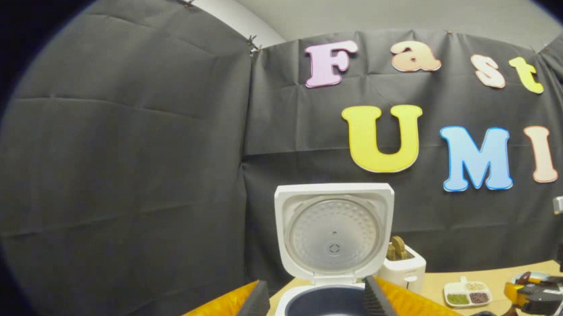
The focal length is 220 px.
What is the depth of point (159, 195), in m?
0.667
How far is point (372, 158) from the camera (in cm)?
92.6
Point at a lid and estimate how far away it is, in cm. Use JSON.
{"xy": [332, 214], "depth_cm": 46.2}
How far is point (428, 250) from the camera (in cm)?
83.2
